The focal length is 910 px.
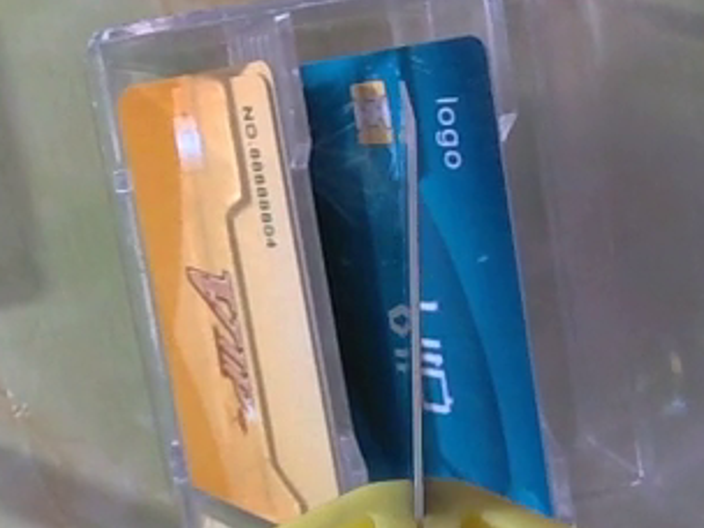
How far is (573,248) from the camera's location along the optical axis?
19.6 cm

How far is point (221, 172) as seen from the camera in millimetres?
163

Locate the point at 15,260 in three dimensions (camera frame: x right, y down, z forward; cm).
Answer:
(-7.5, -0.1, 20.7)

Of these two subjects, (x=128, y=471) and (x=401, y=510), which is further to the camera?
(x=128, y=471)

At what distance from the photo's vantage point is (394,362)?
0.164m

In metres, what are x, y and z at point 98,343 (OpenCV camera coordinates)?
(-0.057, 0.018, 0.210)

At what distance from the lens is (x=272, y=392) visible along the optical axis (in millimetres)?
169

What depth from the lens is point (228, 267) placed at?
0.556ft

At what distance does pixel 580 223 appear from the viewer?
19.5 cm

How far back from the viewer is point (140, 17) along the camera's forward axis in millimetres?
192

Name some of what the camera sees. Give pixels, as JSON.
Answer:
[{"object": "clear box", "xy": [649, 313]}]

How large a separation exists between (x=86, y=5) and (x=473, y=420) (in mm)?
119

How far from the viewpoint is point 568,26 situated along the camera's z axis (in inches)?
7.30

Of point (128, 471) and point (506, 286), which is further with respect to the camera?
point (128, 471)

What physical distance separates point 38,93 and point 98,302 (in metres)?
0.048

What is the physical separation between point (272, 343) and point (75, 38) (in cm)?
8.3

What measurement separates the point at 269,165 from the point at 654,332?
99mm

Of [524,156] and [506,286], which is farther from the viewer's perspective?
[524,156]
